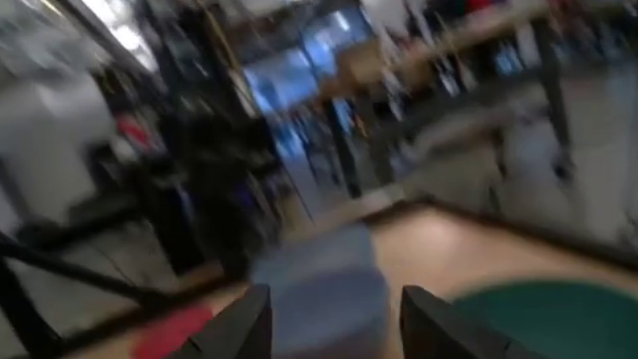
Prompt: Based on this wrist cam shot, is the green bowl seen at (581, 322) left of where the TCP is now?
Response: No.

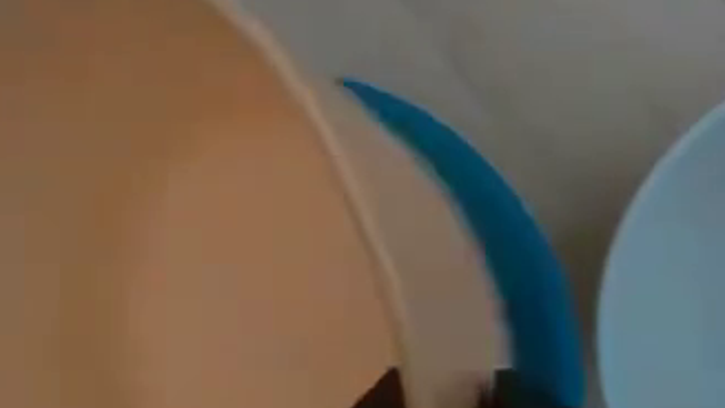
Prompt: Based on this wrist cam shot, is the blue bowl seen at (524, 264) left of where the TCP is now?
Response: No.

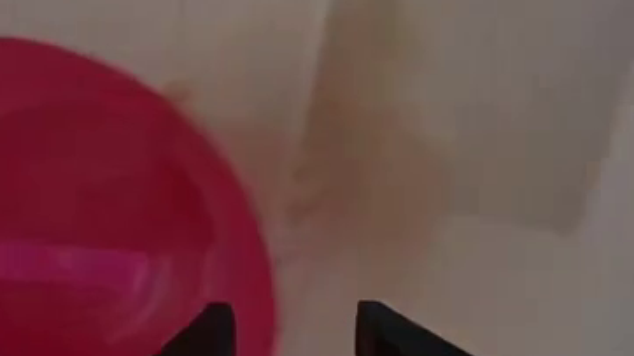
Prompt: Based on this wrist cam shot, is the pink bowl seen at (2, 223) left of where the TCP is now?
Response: Yes.

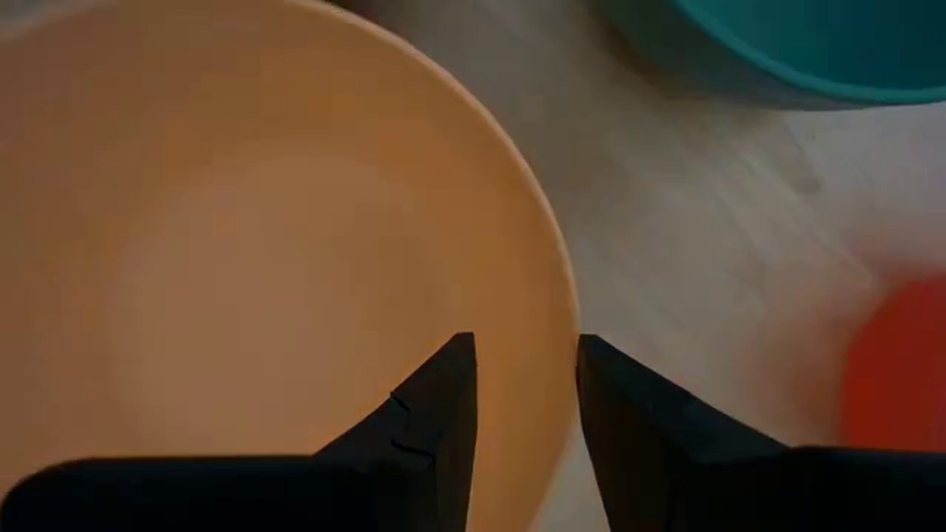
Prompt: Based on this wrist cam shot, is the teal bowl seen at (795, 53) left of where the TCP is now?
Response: No.

